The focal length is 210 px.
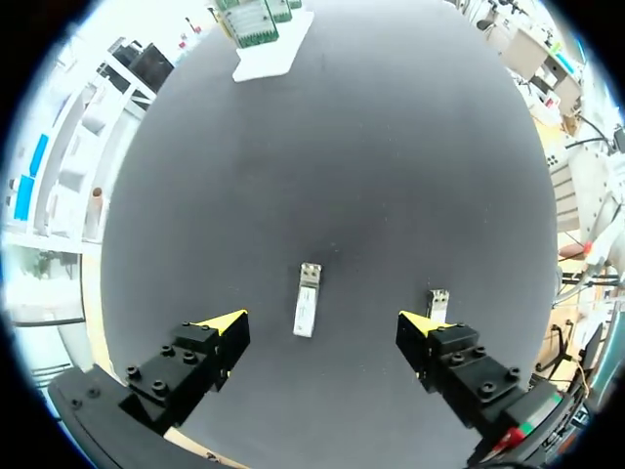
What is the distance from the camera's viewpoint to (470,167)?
150mm

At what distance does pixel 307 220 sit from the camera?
0.160 m

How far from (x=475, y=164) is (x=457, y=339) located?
172 millimetres

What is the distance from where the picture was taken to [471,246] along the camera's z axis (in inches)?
5.58

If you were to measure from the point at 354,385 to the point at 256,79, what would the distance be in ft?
1.132

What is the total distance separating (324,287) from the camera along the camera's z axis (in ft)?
0.497

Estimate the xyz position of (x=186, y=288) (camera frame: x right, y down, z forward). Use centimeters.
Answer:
(-13.2, 4.8, 16.3)

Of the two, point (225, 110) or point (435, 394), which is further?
point (225, 110)

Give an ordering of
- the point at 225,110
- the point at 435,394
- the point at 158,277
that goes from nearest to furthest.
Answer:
the point at 435,394, the point at 158,277, the point at 225,110

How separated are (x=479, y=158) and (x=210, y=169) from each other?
0.272m

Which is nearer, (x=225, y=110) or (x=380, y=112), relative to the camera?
(x=380, y=112)

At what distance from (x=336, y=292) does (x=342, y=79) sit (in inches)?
8.65

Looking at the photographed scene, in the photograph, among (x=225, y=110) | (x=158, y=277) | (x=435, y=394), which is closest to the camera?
(x=435, y=394)

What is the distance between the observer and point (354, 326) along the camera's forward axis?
145mm

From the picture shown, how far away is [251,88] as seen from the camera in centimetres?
19.0

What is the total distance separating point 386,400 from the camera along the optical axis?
0.428ft

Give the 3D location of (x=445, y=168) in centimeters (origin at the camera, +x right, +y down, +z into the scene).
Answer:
(11.1, -6.3, 15.3)

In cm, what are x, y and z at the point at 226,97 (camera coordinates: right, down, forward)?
(-12.2, -18.0, 19.4)

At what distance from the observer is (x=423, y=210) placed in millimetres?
151

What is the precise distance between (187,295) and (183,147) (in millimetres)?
173

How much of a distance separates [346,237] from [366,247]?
0.017 m

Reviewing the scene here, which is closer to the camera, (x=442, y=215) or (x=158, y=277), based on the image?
(x=442, y=215)

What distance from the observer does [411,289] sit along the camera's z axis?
0.472ft
